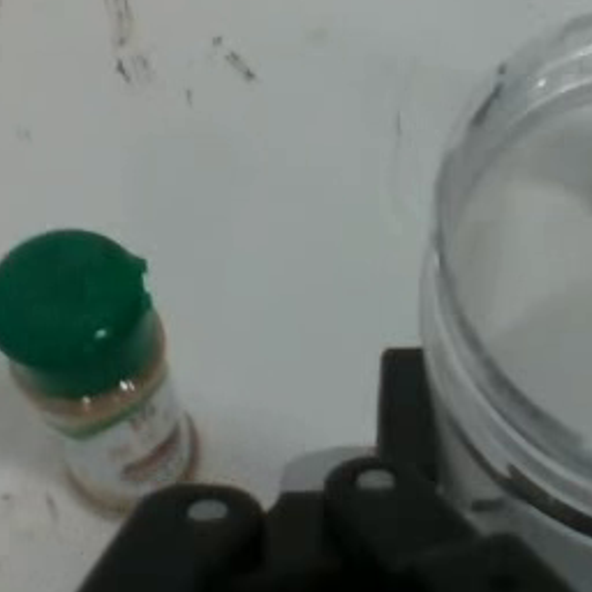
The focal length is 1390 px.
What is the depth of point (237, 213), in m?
0.458
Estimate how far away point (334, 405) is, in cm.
42.1
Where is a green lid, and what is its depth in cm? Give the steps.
Pixel: (70, 311)
Endpoints: (52, 231), (84, 395)
Apparent size = √((84 - 52)² + (395 - 231)²) = 167 px
Physical size ≈ 4.0 cm
Depth = focal length · physical size / apparent size = 1390 · 4.0 / 167 = 33.3 cm
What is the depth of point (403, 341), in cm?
43.3
